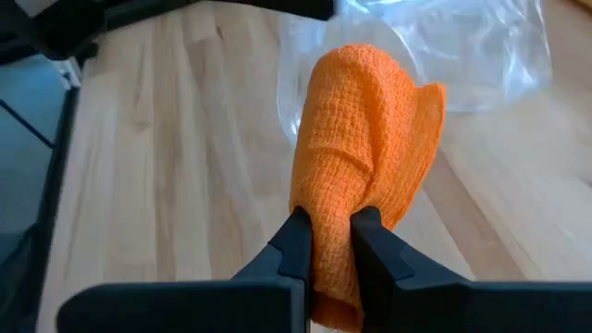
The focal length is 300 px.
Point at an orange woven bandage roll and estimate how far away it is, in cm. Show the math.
Position in the image: (365, 139)
Endpoints: (292, 173), (412, 201)
Apparent size = sqrt((412 - 292)^2 + (201 - 173)^2) = 123 px
Actual size ≈ 4.3 cm
Depth = focal length * actual size / apparent size = 300 * 4.3 / 123 = 10.5 cm
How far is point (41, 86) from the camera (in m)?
0.39
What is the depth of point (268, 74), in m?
0.33
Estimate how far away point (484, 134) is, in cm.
25.3
